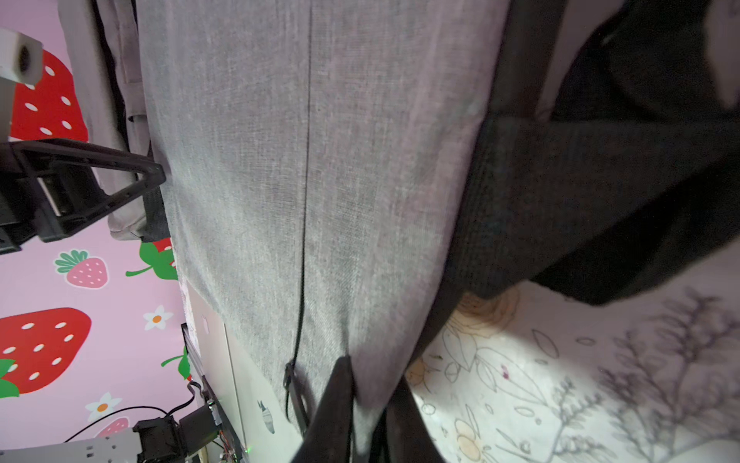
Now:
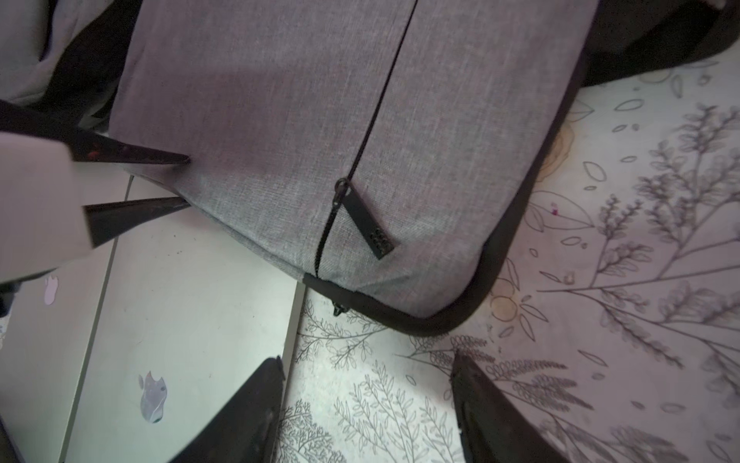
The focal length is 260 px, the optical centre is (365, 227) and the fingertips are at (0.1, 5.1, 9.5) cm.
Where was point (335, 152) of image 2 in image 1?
[286, 325]
